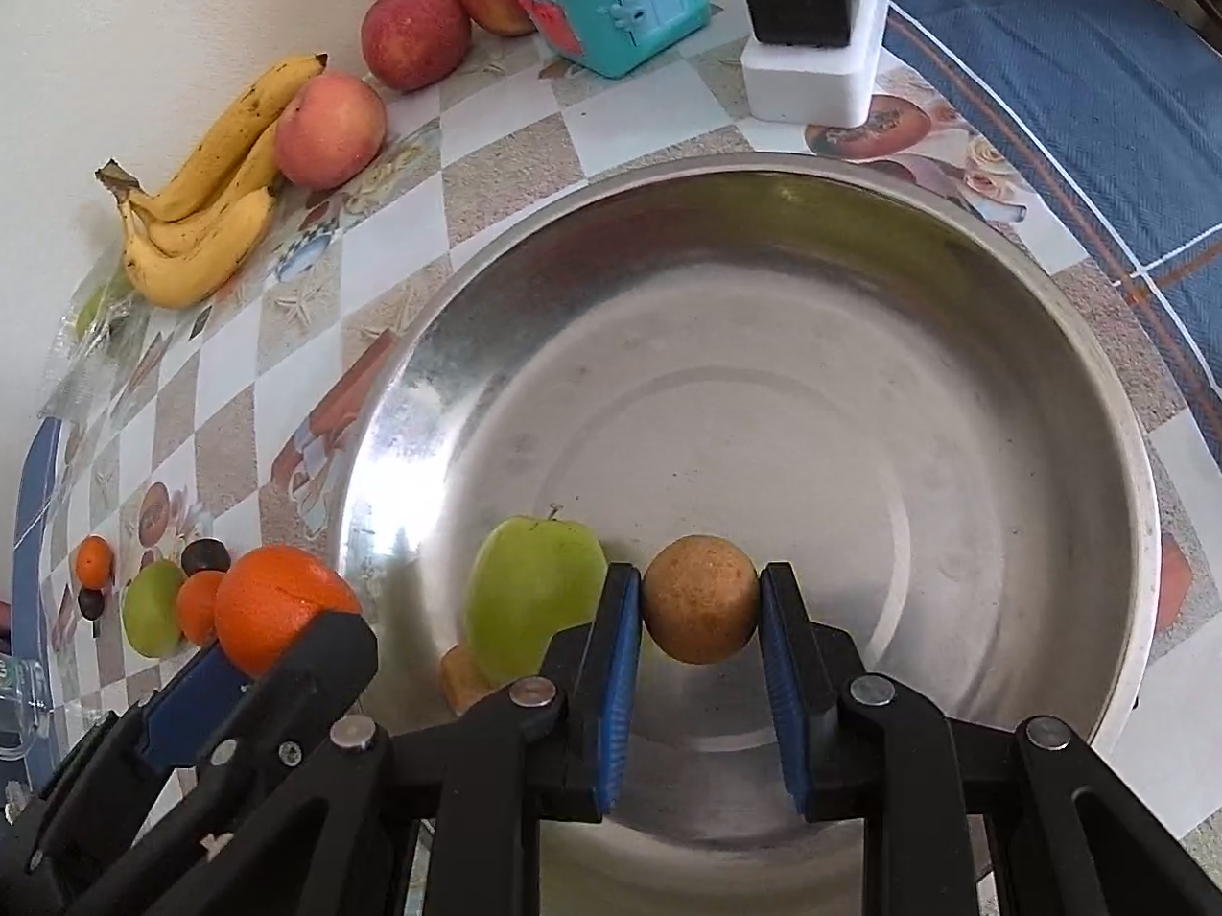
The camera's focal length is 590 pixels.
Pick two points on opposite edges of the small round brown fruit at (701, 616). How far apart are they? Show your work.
True span ~ 2.8 cm
Edge pixels: (701, 535), (701, 665)
Apparent span = 665 - 535 = 130 px
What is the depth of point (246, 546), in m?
0.215
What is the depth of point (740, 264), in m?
0.189
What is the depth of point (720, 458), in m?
0.175
